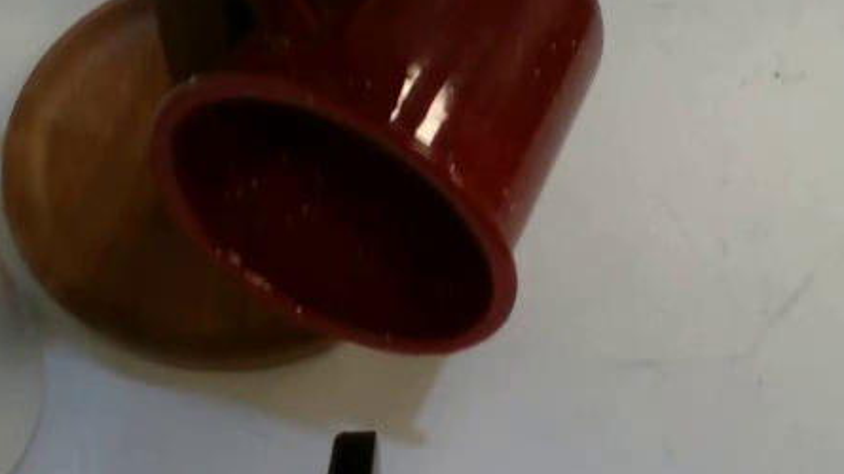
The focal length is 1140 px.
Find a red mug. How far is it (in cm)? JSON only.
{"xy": [357, 164], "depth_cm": 34.4}
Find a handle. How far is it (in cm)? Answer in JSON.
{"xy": [287, 16], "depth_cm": 26.3}
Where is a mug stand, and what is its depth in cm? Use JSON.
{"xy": [97, 237], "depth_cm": 36.7}
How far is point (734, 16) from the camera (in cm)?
42.9
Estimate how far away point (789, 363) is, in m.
0.36
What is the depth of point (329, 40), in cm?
25.9
